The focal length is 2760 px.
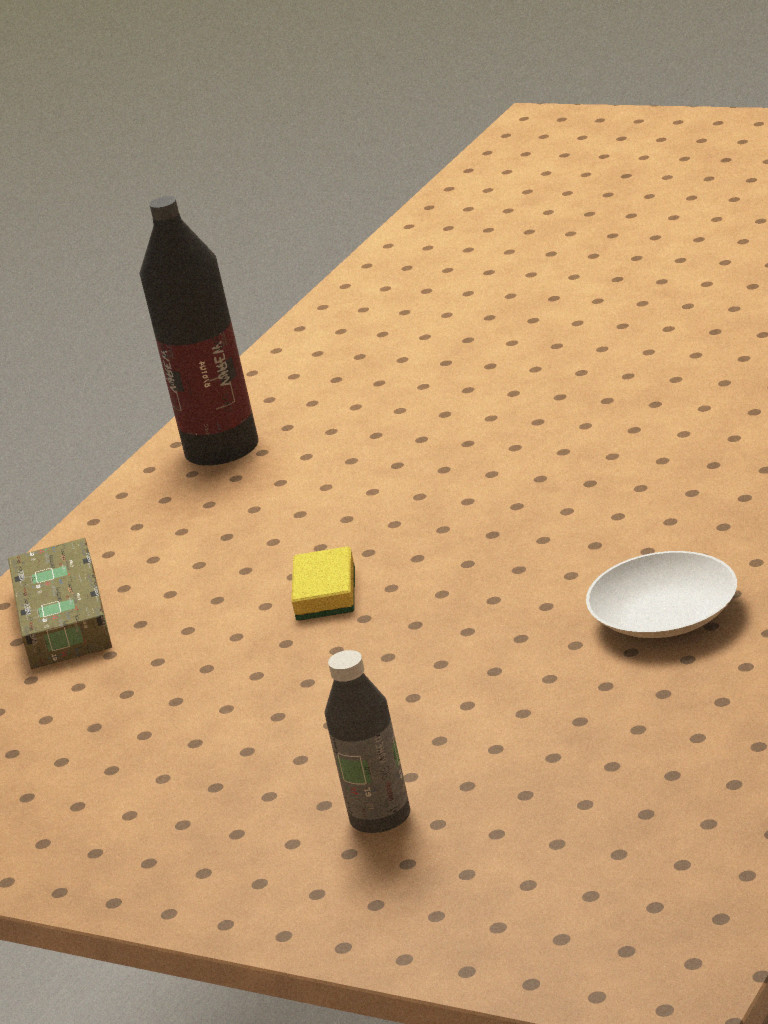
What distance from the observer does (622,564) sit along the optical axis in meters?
2.753

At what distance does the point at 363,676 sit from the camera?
2.432 metres

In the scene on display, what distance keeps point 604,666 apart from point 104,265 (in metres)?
2.938

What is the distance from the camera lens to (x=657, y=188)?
3.622 meters

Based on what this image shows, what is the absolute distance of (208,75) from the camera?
20.575 ft

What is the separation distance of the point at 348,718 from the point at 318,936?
193 mm

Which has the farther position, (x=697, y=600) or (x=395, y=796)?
(x=697, y=600)

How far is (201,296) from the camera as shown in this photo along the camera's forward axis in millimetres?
3071

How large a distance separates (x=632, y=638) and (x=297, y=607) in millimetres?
358

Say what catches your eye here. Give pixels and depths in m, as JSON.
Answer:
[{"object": "box", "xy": [58, 603], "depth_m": 2.870}, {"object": "bowl", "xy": [661, 593], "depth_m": 2.739}]

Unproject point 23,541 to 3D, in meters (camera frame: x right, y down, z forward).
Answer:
(-0.584, 0.048, 4.479)

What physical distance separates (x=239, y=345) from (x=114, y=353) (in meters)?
0.242

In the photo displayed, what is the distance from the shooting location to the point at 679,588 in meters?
2.739

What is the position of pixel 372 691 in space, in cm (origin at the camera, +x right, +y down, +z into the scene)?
(-1.0, 15.8, 243.4)

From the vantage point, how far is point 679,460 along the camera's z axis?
297.6cm

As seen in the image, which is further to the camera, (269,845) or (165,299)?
(165,299)

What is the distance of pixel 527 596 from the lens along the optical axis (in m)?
2.789

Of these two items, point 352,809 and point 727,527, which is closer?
point 352,809
